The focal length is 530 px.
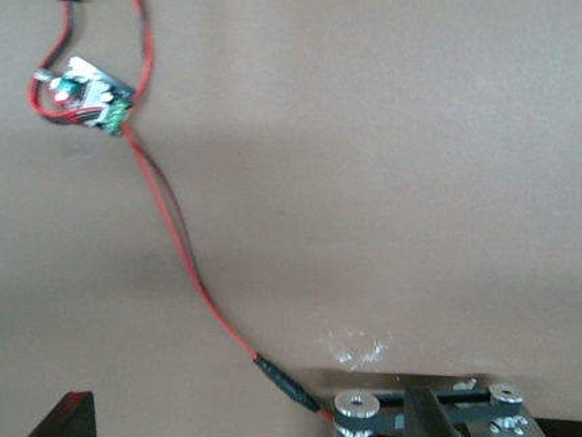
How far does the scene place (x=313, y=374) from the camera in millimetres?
388

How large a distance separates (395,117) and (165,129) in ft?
0.51

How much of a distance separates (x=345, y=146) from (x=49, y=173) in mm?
211

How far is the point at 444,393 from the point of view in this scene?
0.35 m

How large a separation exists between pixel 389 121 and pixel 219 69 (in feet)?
0.39

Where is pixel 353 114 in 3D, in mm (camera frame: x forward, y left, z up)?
(347, -42, 69)

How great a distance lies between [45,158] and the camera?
0.37 m

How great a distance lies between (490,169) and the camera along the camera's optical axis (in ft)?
1.15

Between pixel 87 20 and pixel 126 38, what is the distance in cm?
2.9

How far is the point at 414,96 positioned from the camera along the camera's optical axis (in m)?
0.34

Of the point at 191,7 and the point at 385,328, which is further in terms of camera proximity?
the point at 385,328

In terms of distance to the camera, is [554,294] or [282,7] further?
[554,294]

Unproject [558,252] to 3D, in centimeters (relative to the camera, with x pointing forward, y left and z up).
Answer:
(35.7, -18.2, -2.3)

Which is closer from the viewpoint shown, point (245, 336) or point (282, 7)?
point (282, 7)

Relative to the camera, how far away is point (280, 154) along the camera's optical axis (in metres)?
0.36

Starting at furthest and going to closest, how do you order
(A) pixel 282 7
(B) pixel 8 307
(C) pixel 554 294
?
(B) pixel 8 307, (C) pixel 554 294, (A) pixel 282 7

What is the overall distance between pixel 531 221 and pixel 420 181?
0.08 m

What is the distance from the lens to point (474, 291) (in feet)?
1.20

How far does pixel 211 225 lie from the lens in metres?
0.37

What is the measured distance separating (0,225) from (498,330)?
36.7 cm

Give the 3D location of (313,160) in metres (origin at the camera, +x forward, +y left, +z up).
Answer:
(0.356, -0.015, 0.040)

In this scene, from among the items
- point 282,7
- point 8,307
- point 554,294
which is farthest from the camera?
point 8,307

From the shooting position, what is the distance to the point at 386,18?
1.093 ft
